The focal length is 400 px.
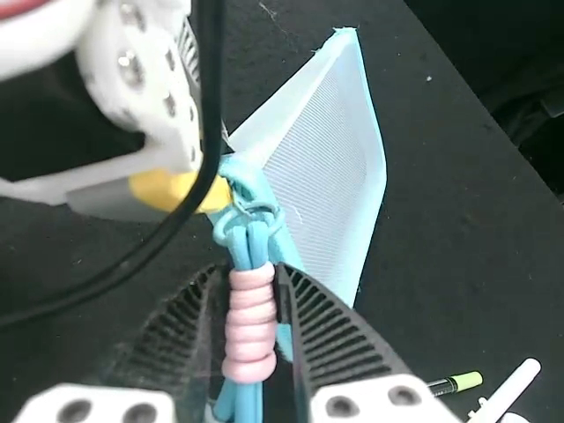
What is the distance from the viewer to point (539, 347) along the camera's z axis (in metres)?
0.321

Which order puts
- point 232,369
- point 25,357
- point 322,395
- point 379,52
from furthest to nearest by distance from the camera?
point 379,52 > point 25,357 > point 232,369 > point 322,395

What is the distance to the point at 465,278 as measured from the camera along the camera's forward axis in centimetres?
32.2

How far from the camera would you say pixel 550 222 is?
1.260 feet

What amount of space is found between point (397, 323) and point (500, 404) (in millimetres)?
89

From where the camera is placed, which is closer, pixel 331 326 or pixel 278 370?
pixel 331 326

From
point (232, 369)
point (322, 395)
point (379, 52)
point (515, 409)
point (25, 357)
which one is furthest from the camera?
point (379, 52)

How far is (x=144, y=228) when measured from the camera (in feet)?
0.823

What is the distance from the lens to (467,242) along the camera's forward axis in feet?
1.111

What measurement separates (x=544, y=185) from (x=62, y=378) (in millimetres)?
439

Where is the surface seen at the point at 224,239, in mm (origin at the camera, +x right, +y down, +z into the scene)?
(-20, 8, 120)

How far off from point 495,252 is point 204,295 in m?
0.312

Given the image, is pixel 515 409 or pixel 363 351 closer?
pixel 363 351

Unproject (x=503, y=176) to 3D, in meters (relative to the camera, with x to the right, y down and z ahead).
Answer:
(0.208, -0.034, 0.387)

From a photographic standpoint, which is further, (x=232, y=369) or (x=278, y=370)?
(x=278, y=370)

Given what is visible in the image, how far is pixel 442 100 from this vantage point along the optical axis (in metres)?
0.402

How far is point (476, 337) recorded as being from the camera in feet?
0.996

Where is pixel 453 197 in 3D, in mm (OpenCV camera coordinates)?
(146, -12, 354)

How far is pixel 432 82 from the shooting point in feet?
1.334

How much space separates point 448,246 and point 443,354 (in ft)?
0.288

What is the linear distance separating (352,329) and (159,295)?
0.176 meters

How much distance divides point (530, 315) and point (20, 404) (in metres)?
0.362

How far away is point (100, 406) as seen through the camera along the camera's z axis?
0.235ft
